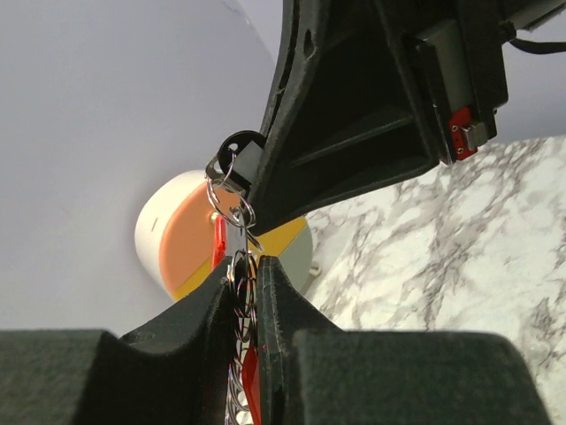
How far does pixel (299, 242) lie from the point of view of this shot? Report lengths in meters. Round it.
The depth is 0.60 m.
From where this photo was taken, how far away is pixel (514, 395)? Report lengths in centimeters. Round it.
The depth is 3 cm.
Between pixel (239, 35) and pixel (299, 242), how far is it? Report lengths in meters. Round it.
Around 0.46 m.
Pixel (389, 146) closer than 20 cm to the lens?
yes
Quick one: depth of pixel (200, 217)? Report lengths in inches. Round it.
About 20 in from the camera.
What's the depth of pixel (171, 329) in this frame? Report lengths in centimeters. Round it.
8 cm.
